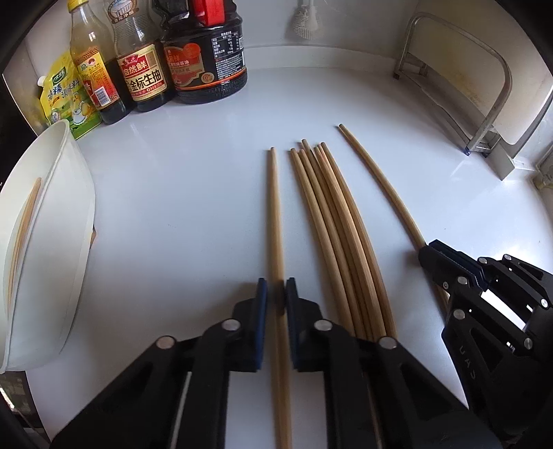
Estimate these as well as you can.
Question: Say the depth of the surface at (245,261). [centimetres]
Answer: 13.7 cm.

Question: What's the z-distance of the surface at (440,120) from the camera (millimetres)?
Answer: 227 mm.

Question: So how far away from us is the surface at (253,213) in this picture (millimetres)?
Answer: 152 mm.

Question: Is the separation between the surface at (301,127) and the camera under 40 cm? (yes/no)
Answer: Yes.

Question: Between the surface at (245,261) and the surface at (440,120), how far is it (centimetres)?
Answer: 35.9 cm.

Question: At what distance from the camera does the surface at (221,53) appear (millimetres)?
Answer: 167 mm.

